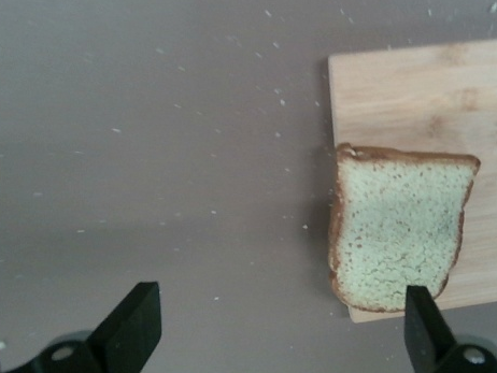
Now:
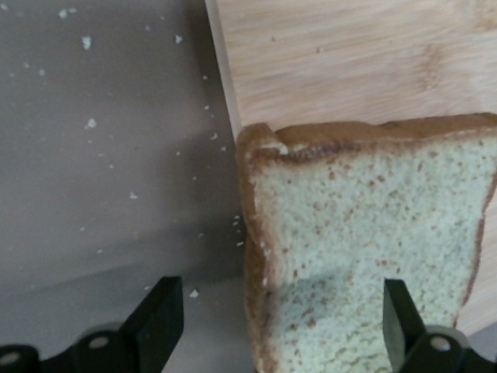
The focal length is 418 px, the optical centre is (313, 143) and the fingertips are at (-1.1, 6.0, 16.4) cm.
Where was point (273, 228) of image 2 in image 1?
[345, 188]
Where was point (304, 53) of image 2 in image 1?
[370, 114]
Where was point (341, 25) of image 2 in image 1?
[388, 103]
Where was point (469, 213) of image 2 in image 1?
[453, 206]
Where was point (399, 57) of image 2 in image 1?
[417, 120]
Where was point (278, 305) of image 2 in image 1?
[344, 229]
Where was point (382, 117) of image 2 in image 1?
[407, 149]
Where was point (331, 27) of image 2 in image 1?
[383, 104]
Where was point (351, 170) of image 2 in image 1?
[384, 168]
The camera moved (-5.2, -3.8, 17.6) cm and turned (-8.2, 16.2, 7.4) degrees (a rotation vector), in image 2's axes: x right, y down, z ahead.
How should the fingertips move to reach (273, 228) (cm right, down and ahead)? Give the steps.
Same point in image 1: (345, 188)
Lens distortion: small
With the camera's turn undone = (345, 188) rotated by (8.2, -16.2, -7.4) degrees = (228, 131)
Shift in y = 131 − 228 = -97 px
Pixels from centre = 131 − 143 = -12 px
Depth = (focal length × move down − pixels from centre × move ahead) / shift = (418 × (-3.8) − (-12) × 17.6) / (-97) = (-1588.4 − (-211.2)) / (-97) = -1377.2 / (-97) = 14.2 cm
Right of the camera = (x − centre x) × depth / focal length = (273 − 313) × 14.2 / 418 = -1.4 cm
Down from the camera = (y − centre y) × depth / focal length = (228 − 143) × 14.2 / 418 = 2.9 cm
Offset = (right, down, depth) − fingertips = (-1.4, 2.9, 14.2) − (-1.1, 6.0, 16.4) = (-0.3, -3.1, -2.2) cm
Between the fingers? no
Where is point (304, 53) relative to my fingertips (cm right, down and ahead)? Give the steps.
Same point in image 1: (370, 114)
Lens distortion: small
With the camera's turn undone = (370, 114) rotated by (8.2, -16.2, -7.4) degrees = (243, 53)
Shift in x = 243 − 304 = -61 px
Pixels from centre = 243 − 313 = -70 px
Depth = (focal length × move right − pixels from centre × move ahead) / shift = (418 × (-5.2) − (-70) × 17.6) / (-61) = (-2173.6 − (-1232)) / (-61) = -941.6 / (-61) = 15.4 cm
Right of the camera = (x − centre x) × depth / focal length = (304 − 313) × 15.4 / 418 = -0.3 cm
Down from the camera = (y − centre y) × depth / focal length = (53 − 143) × 15.4 / 418 = -3.3 cm
Offset = (right, down, depth) − fingertips = (-0.3, -3.3, 15.4) − (-1.1, 6.0, 16.4) = (0.8, -9.3, -1.0) cm
Between the fingers? no
